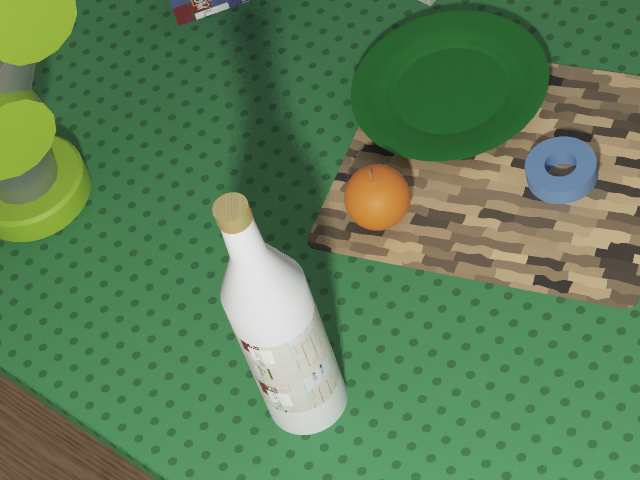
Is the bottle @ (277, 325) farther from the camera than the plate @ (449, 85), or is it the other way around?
The plate sits farther back.
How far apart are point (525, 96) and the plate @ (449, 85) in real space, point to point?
~0.09 m
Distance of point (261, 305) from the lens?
1.47 m, roughly.
